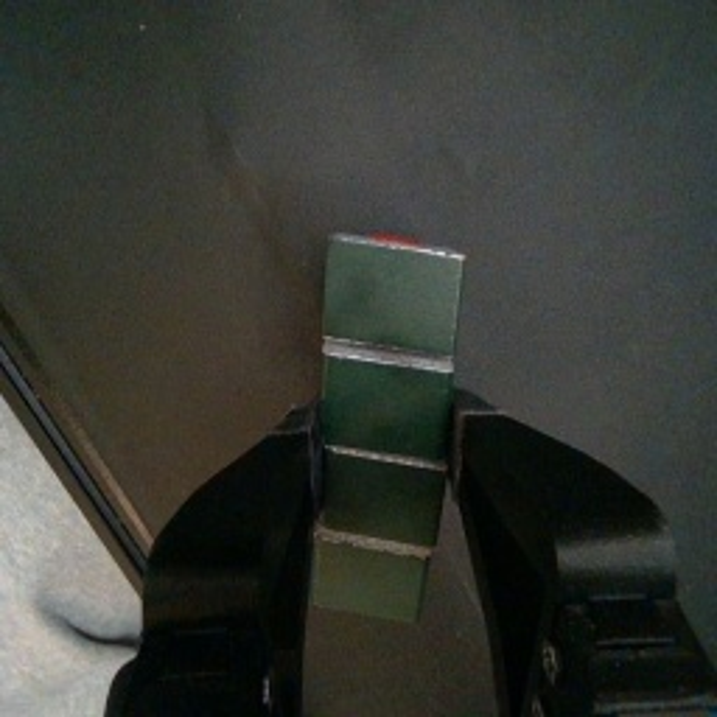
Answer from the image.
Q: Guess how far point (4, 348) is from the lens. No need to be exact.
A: 0.17 m
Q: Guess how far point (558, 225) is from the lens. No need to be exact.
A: 0.15 m
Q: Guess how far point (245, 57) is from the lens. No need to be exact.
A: 0.15 m
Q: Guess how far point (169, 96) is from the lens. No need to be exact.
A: 0.15 m
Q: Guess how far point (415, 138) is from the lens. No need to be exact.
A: 0.15 m
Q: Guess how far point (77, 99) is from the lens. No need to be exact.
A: 0.15 m
